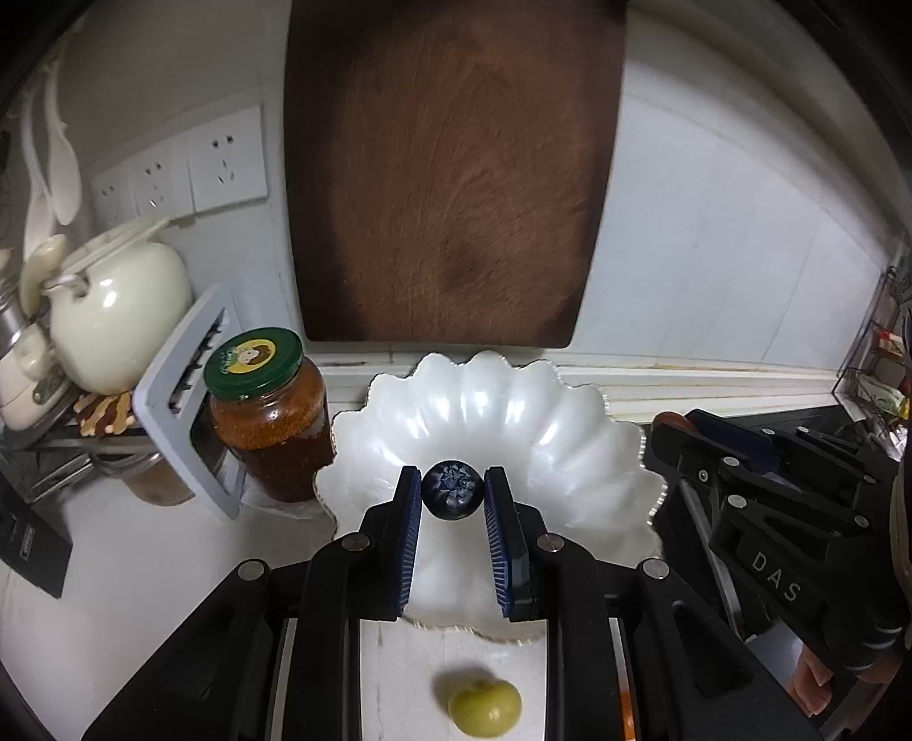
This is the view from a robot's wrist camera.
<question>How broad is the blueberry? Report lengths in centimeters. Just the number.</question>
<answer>2.1</answer>
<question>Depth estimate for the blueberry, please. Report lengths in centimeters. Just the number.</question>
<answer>11.6</answer>
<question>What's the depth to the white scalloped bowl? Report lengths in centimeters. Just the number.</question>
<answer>33.5</answer>
